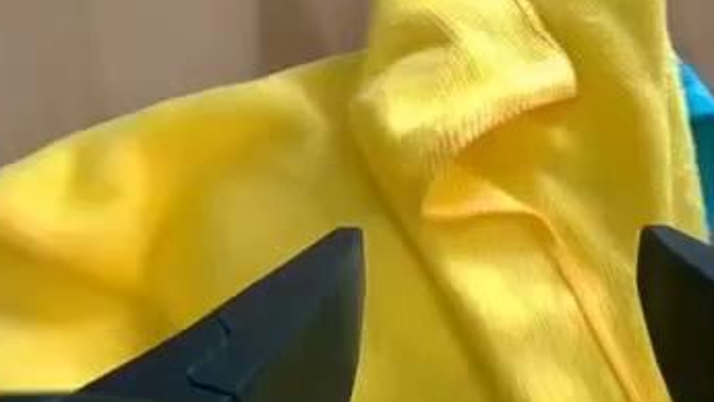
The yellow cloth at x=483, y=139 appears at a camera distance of 19.9 cm.
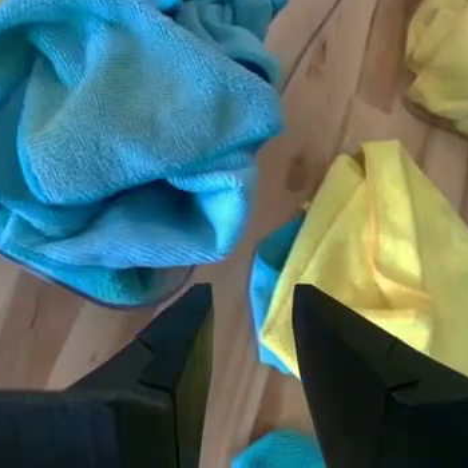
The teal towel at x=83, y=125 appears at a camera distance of 17.1 cm.
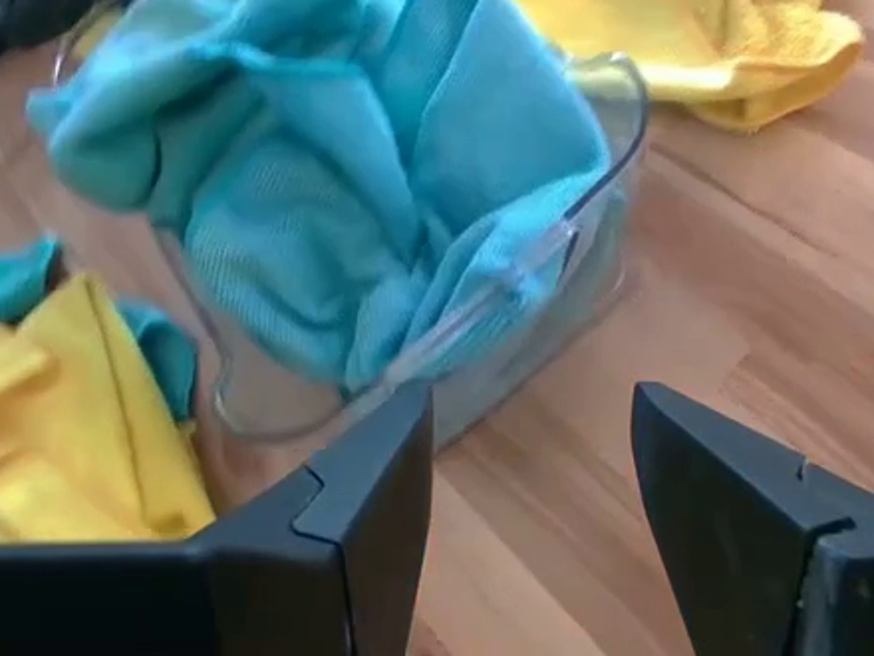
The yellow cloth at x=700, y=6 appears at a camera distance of 31.0 cm.
